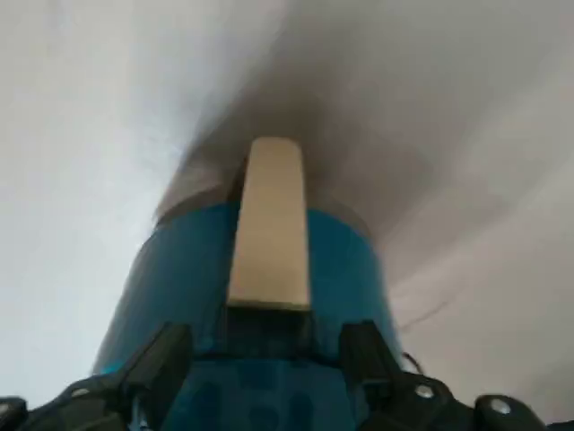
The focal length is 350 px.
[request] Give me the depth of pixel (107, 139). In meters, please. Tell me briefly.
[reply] Pixel (107, 139) has a depth from the camera of 0.24 m.
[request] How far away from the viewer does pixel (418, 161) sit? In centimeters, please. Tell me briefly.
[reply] The z-distance from the camera to pixel (418, 161) is 26 cm.
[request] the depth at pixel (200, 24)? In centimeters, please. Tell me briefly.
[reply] In camera coordinates, pixel (200, 24) has a depth of 19 cm.
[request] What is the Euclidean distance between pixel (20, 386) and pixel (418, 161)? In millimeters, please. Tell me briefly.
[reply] A string stretched from pixel (20, 386) to pixel (418, 161) would measure 622 mm.
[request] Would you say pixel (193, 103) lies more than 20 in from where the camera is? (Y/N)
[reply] N
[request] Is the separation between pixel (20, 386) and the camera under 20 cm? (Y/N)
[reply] N
